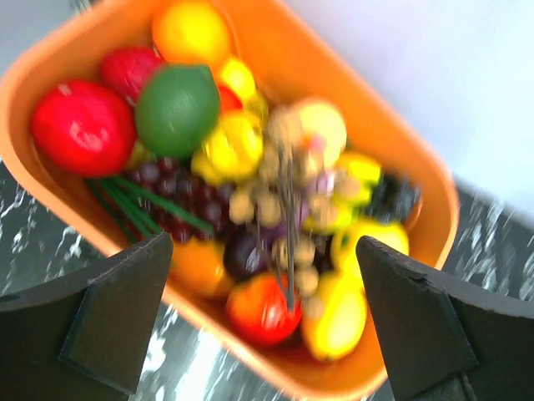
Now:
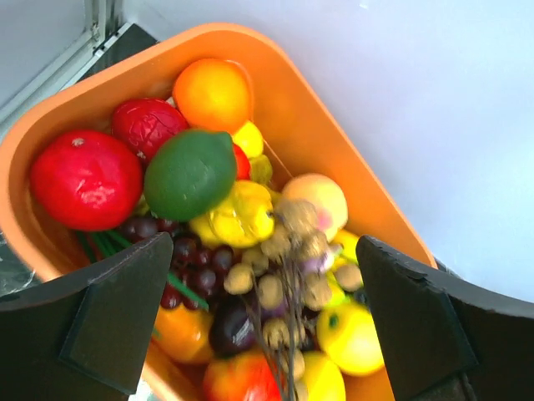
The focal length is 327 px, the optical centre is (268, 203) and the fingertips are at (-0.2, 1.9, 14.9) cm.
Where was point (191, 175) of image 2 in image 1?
[173, 106]
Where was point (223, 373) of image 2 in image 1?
[241, 297]
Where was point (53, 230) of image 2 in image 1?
[65, 181]
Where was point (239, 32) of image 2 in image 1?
out of view
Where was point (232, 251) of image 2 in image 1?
[234, 184]
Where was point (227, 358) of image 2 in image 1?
[242, 283]
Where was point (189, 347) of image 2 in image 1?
[209, 280]
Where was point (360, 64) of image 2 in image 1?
out of view
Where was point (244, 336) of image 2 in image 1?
[255, 260]
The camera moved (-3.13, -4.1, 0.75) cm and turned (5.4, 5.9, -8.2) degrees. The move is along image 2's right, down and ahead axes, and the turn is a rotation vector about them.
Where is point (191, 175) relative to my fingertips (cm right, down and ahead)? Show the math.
Match in image 1: (173, 106)
Lens distortion: small
With the camera's turn undone = (173, 106) rotated by (-5.4, -5.9, 8.2) degrees = (151, 121)
Disparity in y = 121 - 175 = -54 px
Pixels from centre = 121 - 203 = -82 px
Depth = (focal length * move down - pixels from centre * move ahead) / disparity = (327 * (-4.1) - (-82) * 0.75) / (-54) = (-1340.7 - (-61.5)) / (-54) = -1279.2 / (-54) = 23.7 cm
Right of the camera = (x - centre x) * depth / focal length = (191 - 268) * 23.7 / 327 = -5.6 cm
Down from the camera = (y - centre y) * depth / focal length = (175 - 203) * 23.7 / 327 = -2.0 cm
Offset = (right, down, depth) - fingertips = (-5.6, -2.0, 23.7) - (-0.2, 1.9, 14.9) = (-5.4, -3.9, 8.8) cm
Between the fingers? no
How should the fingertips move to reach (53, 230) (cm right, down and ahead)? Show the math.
Match in image 1: (65, 181)
Lens distortion: small
With the camera's turn undone = (65, 181) rotated by (-5.4, -5.9, 8.2) degrees = (20, 178)
Disparity in y = 178 - 230 = -52 px
Pixels from centre = 178 - 203 = -25 px
Depth = (focal length * move down - pixels from centre * move ahead) / disparity = (327 * (-4.1) - (-25) * 0.75) / (-52) = (-1340.7 - (-18.75)) / (-52) = -1321.95 / (-52) = 25.4 cm
Right of the camera ~ -16.9 cm
Down from the camera ~ 2.2 cm
Offset = (right, down, depth) - fingertips = (-16.9, 2.2, 25.4) - (-0.2, 1.9, 14.9) = (-16.7, 0.3, 10.5) cm
Between the fingers? no
